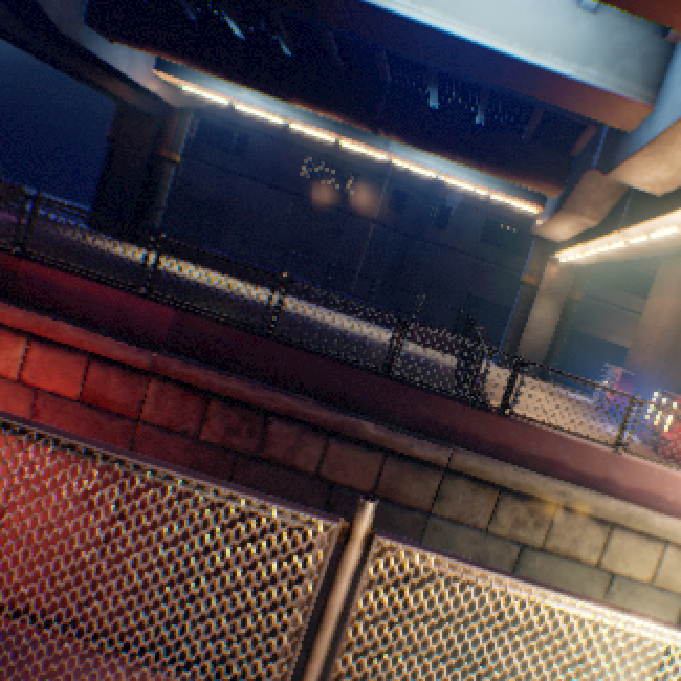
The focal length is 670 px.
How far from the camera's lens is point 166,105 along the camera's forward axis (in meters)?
36.2

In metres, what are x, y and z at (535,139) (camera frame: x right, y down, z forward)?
(7.09, -7.19, 23.52)

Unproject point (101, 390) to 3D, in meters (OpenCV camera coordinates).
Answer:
(-4.48, 1.03, 14.29)

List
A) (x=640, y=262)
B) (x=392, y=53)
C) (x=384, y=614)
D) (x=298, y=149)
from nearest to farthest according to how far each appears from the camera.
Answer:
1. (x=384, y=614)
2. (x=392, y=53)
3. (x=640, y=262)
4. (x=298, y=149)

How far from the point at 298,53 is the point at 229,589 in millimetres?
18481

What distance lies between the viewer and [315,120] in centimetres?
3027

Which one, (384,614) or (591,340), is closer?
(384,614)

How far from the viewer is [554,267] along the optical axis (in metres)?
33.0

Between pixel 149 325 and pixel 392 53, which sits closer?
pixel 149 325

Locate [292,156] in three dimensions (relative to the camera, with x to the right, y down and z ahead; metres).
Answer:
(-2.68, -12.04, 46.38)

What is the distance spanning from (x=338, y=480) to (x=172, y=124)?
2752 centimetres

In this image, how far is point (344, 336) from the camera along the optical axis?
1031 inches

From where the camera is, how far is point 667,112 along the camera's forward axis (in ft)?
36.7

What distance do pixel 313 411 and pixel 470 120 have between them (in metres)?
14.9

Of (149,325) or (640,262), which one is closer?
(149,325)

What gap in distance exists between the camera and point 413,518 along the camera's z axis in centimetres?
1344

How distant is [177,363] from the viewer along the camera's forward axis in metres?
13.8

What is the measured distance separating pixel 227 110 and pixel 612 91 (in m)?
37.7

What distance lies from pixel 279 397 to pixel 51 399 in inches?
177

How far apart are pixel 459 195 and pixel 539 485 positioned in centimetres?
3487

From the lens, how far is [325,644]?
275cm

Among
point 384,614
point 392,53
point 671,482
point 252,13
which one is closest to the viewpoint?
point 671,482

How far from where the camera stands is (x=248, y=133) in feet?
153
